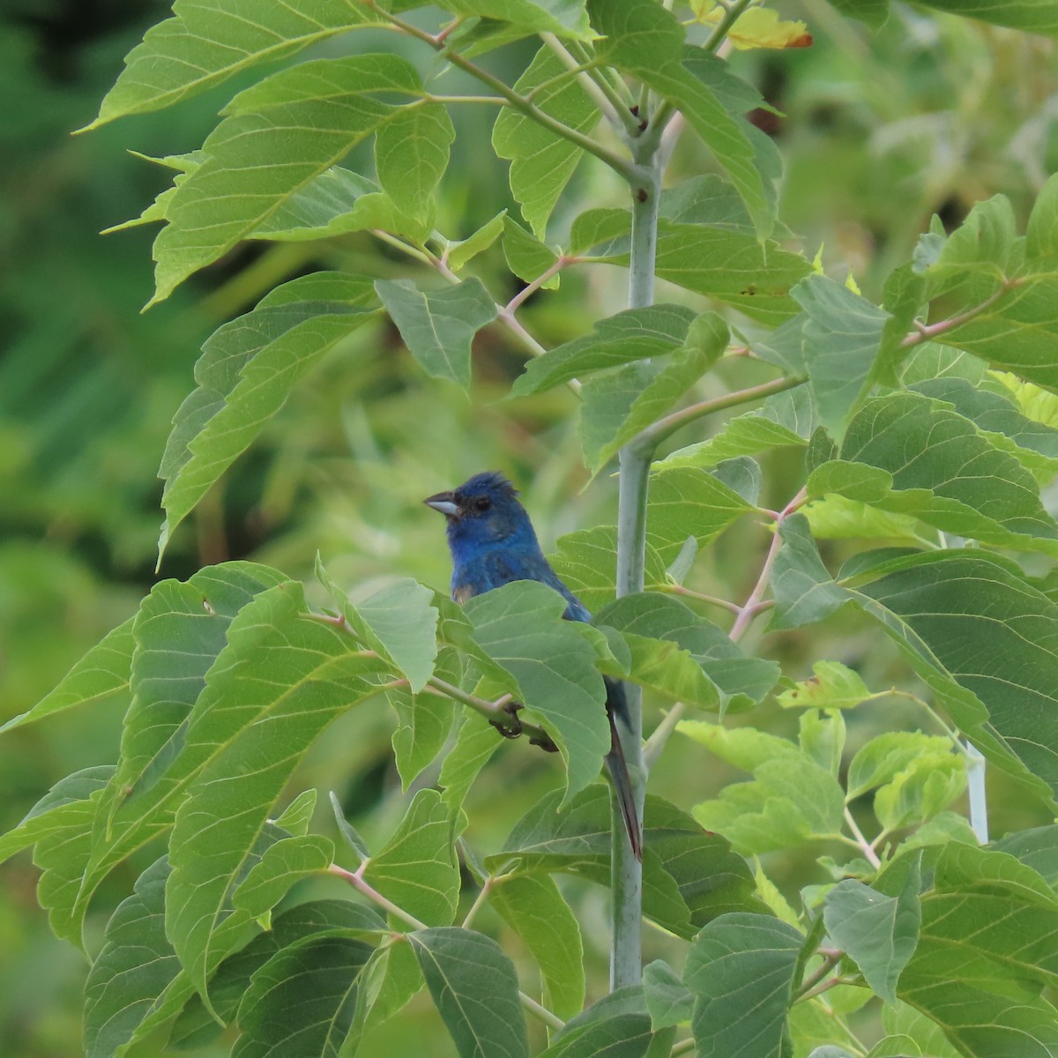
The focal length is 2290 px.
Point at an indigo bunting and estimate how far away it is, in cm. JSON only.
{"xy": [518, 557], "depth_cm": 66.5}
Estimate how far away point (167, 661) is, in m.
0.313
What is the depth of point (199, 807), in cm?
32.5
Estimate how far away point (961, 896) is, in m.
0.325
